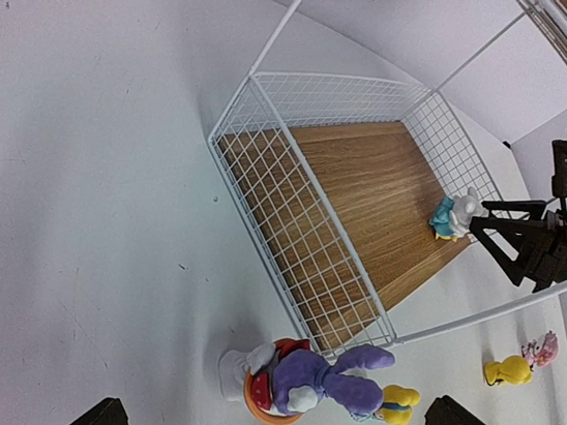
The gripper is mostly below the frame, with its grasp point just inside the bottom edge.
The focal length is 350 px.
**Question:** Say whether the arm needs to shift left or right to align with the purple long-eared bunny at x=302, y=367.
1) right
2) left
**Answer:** 1) right

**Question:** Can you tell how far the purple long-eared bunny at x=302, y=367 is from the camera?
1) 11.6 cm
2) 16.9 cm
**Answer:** 2) 16.9 cm

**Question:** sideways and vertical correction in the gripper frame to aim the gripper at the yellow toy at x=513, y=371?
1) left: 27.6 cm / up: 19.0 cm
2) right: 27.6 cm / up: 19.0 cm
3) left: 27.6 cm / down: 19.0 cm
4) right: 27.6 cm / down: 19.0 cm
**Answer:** 4) right: 27.6 cm / down: 19.0 cm

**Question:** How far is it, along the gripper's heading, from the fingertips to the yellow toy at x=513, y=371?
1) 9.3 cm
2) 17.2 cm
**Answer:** 2) 17.2 cm

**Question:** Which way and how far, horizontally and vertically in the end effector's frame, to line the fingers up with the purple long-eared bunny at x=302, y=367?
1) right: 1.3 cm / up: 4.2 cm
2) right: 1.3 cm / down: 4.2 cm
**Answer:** 2) right: 1.3 cm / down: 4.2 cm

